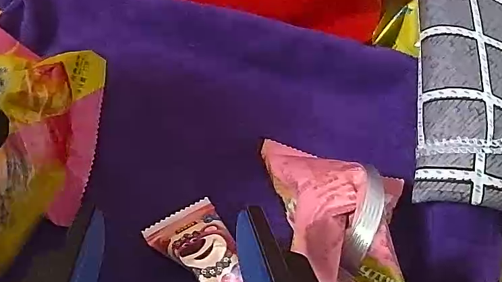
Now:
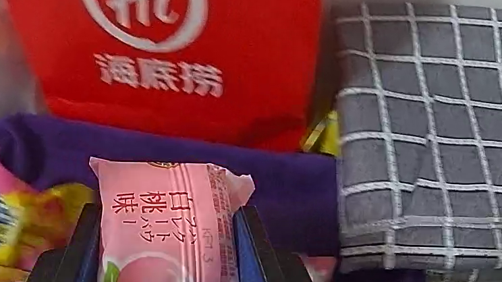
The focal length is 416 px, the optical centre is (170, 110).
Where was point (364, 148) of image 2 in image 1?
[452, 46]
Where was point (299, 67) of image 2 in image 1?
out of view
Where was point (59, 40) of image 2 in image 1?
out of view
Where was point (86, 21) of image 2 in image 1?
out of view
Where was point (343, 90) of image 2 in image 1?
out of view
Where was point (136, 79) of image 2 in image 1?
out of view
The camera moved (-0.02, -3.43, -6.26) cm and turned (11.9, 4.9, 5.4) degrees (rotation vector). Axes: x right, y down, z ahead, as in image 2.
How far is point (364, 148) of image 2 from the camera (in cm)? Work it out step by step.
Same point in image 1: (452, 46)
Lens distortion: too large to triangulate
Depth ≈ 26.4 cm
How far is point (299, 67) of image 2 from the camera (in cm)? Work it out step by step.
Same point in image 1: out of view, so can't triangulate
Depth ≈ 26.7 cm
